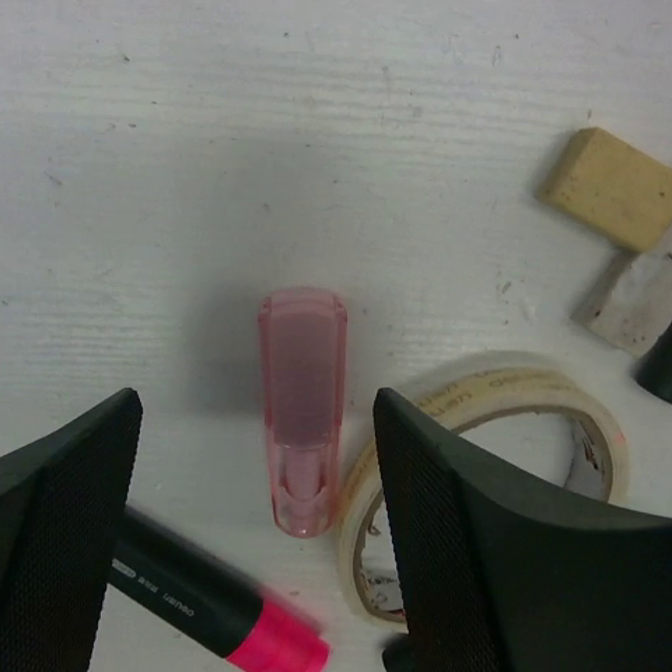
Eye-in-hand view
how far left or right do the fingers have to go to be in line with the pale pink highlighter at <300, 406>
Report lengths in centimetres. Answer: right 1.4 centimetres
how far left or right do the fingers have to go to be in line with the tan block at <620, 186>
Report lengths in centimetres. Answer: right 10.1 centimetres
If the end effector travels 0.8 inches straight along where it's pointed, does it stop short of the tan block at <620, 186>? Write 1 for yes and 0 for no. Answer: 1
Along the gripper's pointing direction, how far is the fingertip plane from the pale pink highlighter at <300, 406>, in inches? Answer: about 0.6 inches
